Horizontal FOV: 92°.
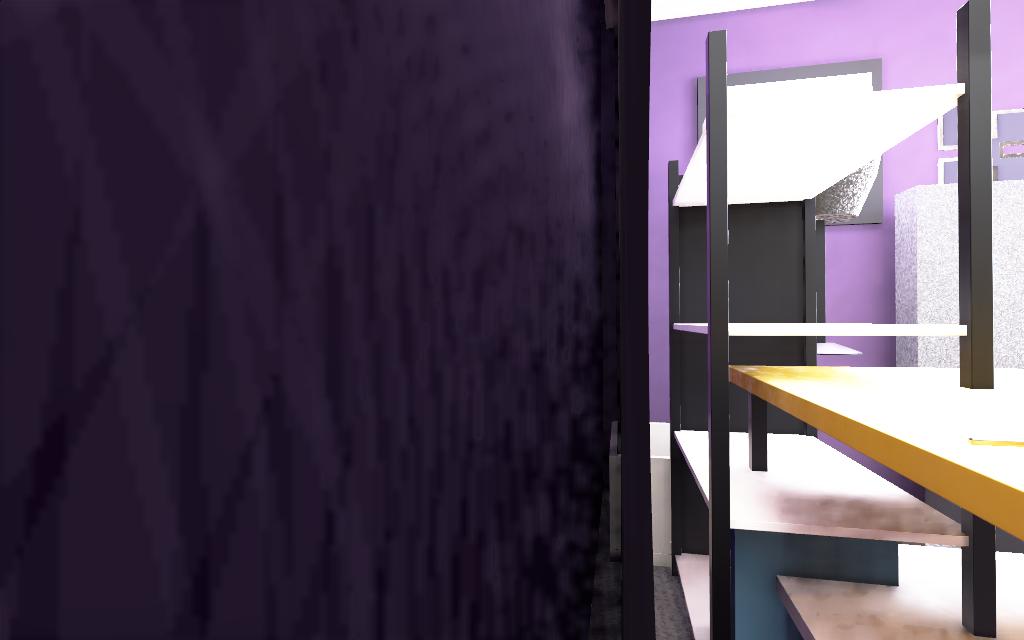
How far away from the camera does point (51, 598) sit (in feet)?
0.290

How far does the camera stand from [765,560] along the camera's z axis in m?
1.161

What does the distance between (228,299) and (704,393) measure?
6.296 ft

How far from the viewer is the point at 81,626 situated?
93 mm

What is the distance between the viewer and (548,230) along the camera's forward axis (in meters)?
0.715

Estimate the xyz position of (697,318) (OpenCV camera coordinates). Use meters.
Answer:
(0.693, -0.006, 1.861)

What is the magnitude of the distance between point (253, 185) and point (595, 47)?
247.6 cm

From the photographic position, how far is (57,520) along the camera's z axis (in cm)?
9.0

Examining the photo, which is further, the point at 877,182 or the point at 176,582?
the point at 877,182

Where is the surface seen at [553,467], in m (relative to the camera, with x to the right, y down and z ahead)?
(0.063, 0.222, 0.751)

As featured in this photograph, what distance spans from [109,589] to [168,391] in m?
0.040

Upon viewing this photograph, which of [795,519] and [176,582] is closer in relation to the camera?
[176,582]

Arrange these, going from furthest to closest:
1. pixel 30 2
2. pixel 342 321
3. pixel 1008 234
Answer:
pixel 1008 234 > pixel 342 321 > pixel 30 2

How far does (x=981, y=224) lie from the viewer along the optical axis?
929 millimetres

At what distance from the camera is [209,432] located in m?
0.123

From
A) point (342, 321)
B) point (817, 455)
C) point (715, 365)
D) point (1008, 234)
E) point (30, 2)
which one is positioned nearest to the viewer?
point (30, 2)

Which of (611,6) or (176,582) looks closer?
(176,582)

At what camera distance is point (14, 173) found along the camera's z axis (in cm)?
8.3

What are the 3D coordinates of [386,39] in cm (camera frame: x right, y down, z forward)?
(-5.5, -12.3, 21.8)

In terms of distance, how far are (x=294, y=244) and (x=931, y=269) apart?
9.297ft

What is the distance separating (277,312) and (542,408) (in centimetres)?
52.6

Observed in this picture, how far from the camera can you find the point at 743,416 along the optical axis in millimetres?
1827

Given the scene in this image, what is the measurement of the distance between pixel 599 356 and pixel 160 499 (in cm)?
242.3
